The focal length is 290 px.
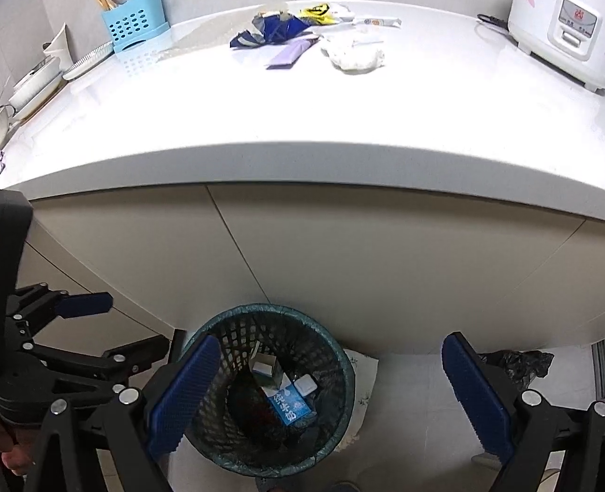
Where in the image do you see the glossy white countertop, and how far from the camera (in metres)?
(326, 107), 0.195 metres

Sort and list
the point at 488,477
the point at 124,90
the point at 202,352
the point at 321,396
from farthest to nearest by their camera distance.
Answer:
the point at 488,477, the point at 321,396, the point at 124,90, the point at 202,352

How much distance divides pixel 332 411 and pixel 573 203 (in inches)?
17.71

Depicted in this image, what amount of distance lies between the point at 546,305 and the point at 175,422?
0.570 metres

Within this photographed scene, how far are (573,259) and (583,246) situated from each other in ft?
0.105

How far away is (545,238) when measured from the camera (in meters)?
0.228

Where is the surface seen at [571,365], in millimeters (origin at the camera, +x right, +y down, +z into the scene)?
(1049, 470, 691)

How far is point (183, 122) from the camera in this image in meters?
0.210

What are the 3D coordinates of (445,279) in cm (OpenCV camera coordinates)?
(18.4, 4.3, 34.2)

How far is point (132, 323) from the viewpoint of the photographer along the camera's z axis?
2.251 ft

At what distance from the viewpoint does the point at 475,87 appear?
0.686 ft

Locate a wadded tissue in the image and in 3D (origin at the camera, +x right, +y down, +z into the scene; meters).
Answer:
[356,57], at (0.044, -0.172, 0.219)

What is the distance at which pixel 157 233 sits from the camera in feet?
1.126

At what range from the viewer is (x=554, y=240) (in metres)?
0.227

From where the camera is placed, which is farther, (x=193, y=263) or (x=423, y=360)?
(x=423, y=360)

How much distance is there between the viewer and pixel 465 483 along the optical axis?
0.589 m

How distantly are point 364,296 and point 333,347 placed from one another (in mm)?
93

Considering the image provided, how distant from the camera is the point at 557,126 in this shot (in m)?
0.178

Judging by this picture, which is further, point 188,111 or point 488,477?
point 488,477
